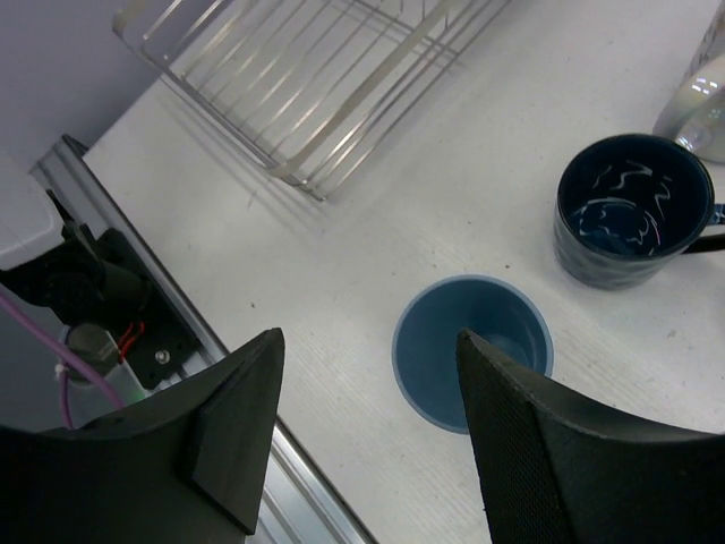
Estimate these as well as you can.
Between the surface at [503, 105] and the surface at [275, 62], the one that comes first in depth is the surface at [503, 105].
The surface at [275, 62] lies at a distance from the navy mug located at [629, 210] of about 0.418 m.
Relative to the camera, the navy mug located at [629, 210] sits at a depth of 0.345 m.
